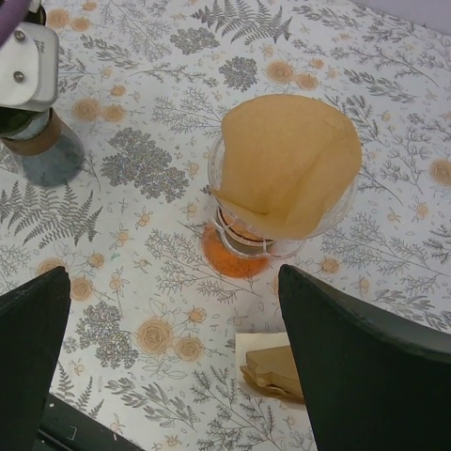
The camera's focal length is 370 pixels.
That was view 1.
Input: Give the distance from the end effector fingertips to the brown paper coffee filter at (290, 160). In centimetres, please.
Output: 19 centimetres
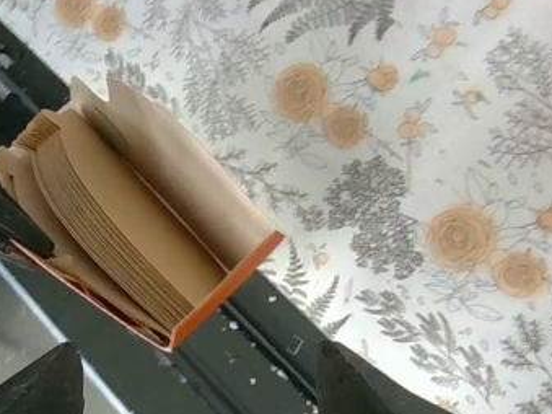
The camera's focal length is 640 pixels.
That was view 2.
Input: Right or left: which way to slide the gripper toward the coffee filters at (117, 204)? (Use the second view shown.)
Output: left
